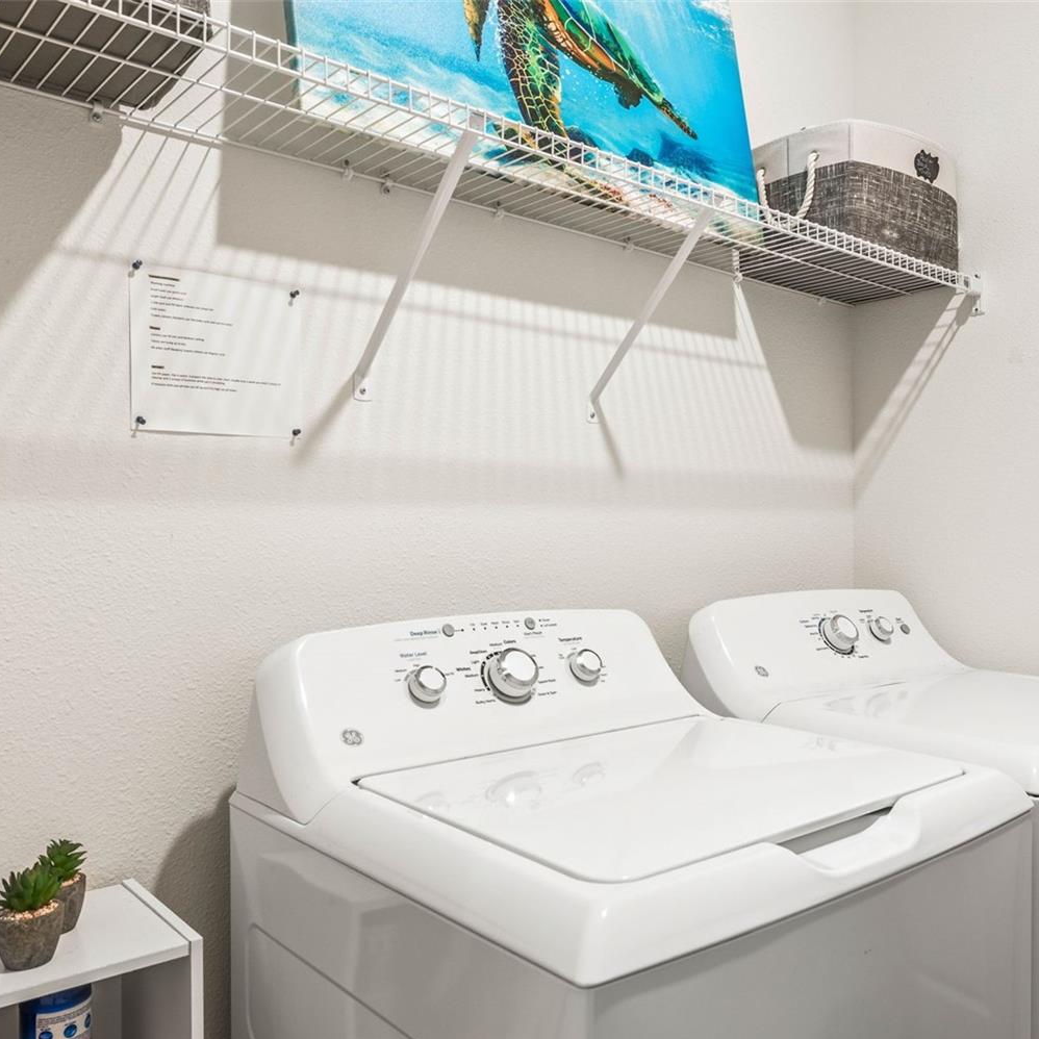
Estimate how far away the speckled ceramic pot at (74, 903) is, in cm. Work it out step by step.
Opposite edges: (78, 873), (67, 933)
True span ≈ 6.1 cm
Apparent span = √((78 − 67)² + (933 − 873)²) = 61 px
Focal length ≈ 980 px
Distance = focal length × true span / apparent span = 980 × 6.1 / 61 = 98.0 cm
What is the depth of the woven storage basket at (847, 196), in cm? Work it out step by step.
Opposite edges: (753, 149), (958, 221)
True span ≈ 38.7 cm
Apparent span = √((958 − 753)² + (221 − 149)²) = 217 px
Distance = focal length × true span / apparent span = 980 × 38.7 / 217 = 174.8 cm
